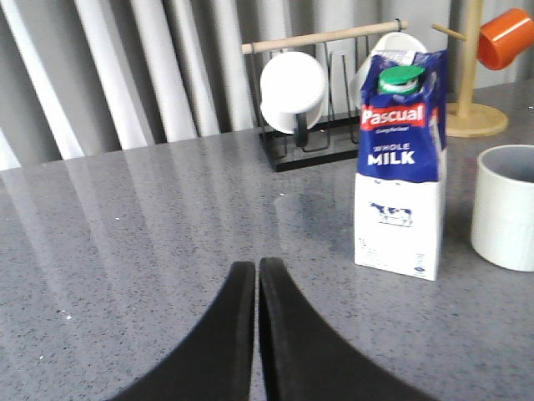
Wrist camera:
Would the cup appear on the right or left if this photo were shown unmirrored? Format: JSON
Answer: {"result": "right"}
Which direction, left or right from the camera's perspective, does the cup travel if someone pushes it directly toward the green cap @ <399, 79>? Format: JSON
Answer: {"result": "left"}
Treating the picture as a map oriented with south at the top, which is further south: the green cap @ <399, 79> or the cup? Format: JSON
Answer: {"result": "the green cap"}
